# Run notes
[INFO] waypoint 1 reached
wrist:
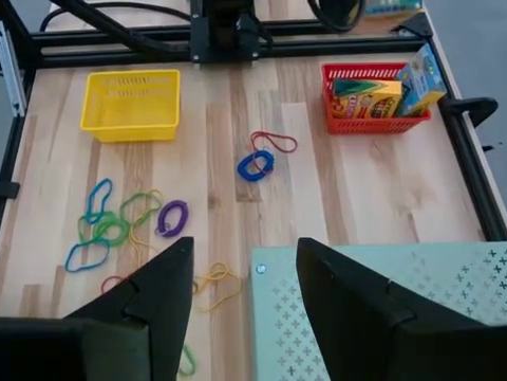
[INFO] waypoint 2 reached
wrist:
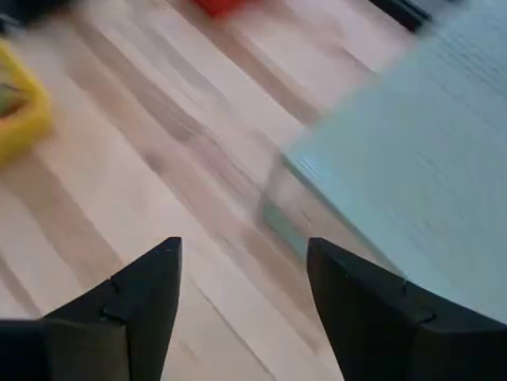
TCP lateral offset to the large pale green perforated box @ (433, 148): right: 15 centimetres
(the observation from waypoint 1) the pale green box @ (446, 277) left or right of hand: right
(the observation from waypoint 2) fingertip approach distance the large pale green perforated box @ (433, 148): 15 centimetres
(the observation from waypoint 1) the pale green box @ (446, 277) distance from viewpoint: 34 centimetres
